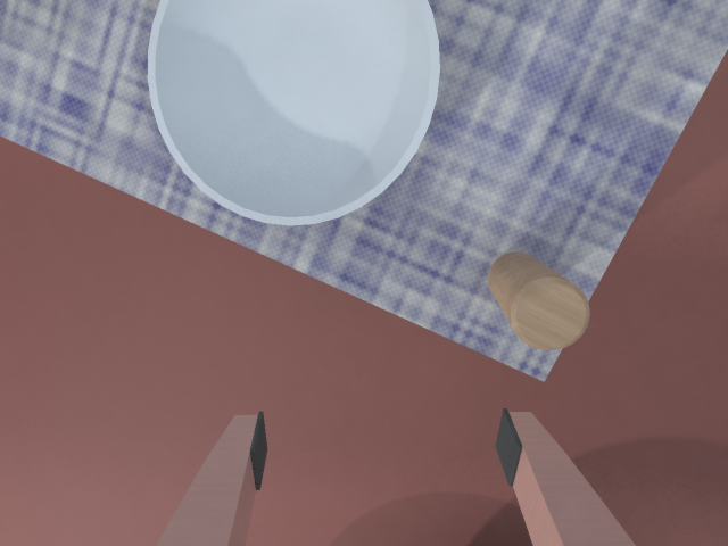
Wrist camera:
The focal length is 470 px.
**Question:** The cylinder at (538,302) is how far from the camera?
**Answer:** 12.8 centimeters

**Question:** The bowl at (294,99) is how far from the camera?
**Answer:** 18.3 centimeters

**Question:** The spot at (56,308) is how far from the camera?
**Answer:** 22.0 centimeters

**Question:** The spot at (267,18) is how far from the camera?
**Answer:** 17.9 centimeters

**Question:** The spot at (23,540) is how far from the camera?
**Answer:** 24.6 centimeters

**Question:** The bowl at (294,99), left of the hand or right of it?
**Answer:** left

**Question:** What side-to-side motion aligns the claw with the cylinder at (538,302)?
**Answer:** right by 4.2 centimeters

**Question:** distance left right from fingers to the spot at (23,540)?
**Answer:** left by 18.3 centimeters

